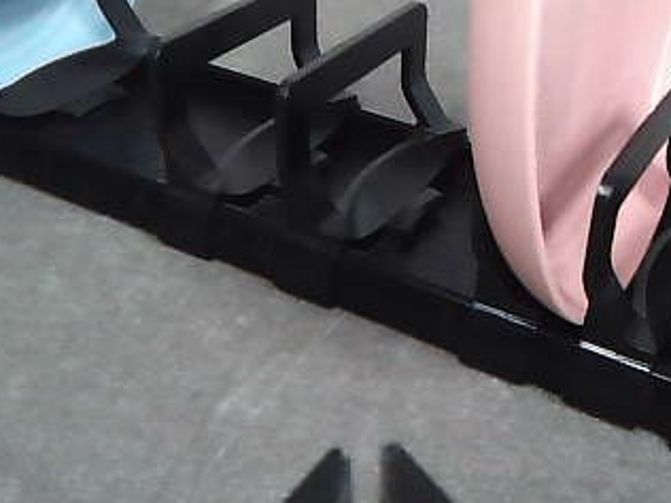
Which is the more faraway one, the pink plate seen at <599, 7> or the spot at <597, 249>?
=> The pink plate seen at <599, 7>.
